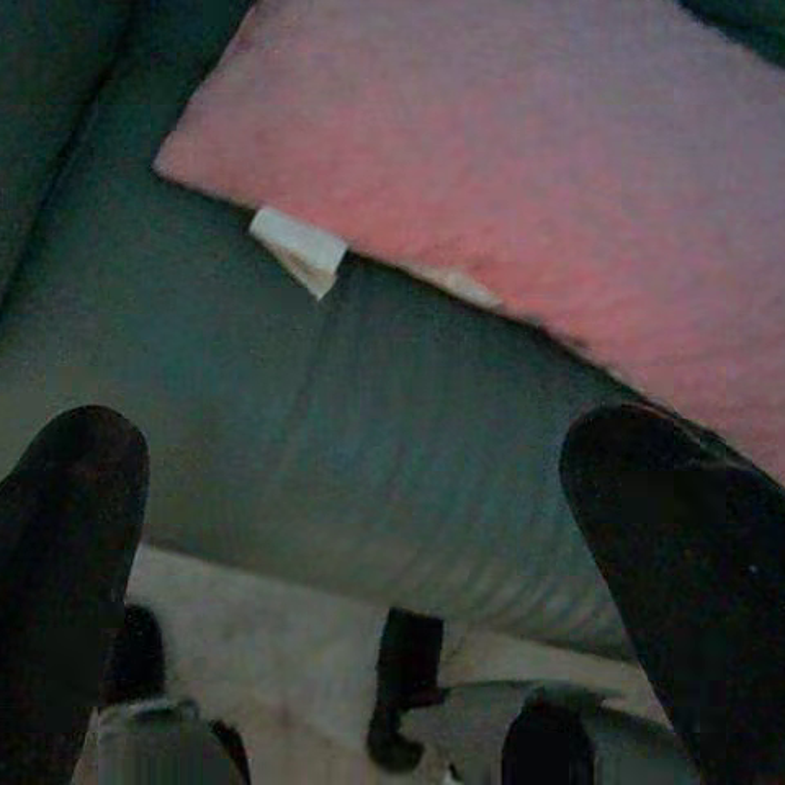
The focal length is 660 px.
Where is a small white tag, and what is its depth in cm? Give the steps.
Position in the image: (309, 252)
Edges: (265, 207), (335, 275)
Size in pixels = √((335 − 265)² + (275 − 207)²) = 98 px
Actual size ≈ 4.8 cm
Distance = focal length × actual size / size in pixels = 660 × 4.8 / 98 = 32.3 cm
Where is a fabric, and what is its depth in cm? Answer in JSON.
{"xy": [619, 172], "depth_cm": 31.7}
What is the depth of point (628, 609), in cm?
8.3
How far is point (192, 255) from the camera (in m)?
0.32
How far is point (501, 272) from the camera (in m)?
0.32
